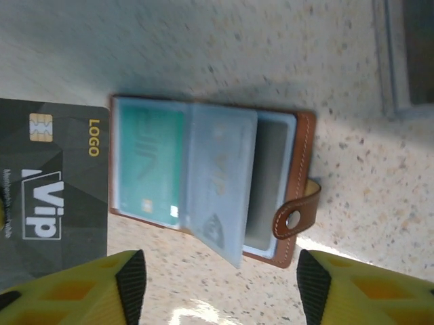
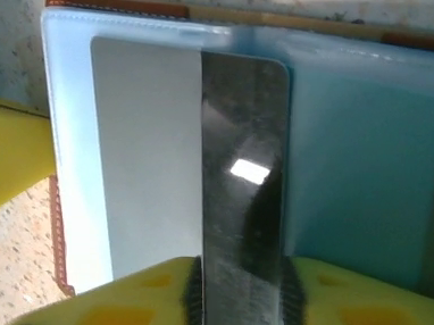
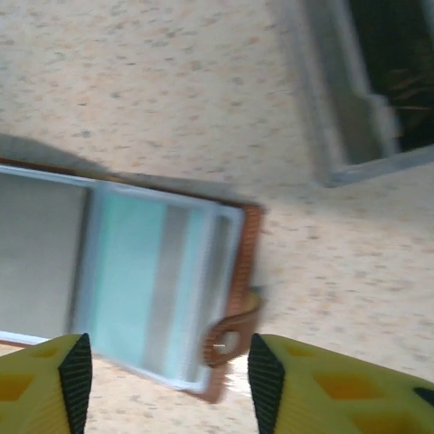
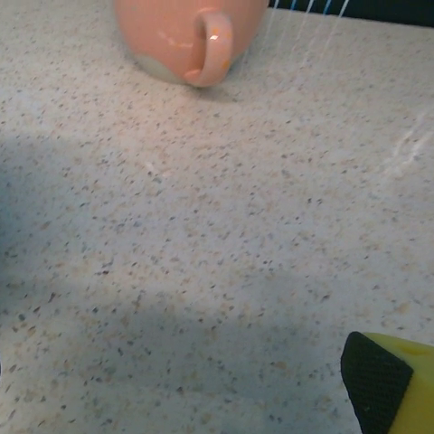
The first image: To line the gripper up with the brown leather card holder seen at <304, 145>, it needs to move 5.0 cm right.
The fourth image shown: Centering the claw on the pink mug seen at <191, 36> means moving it 1.4 cm right and 7.8 cm up.
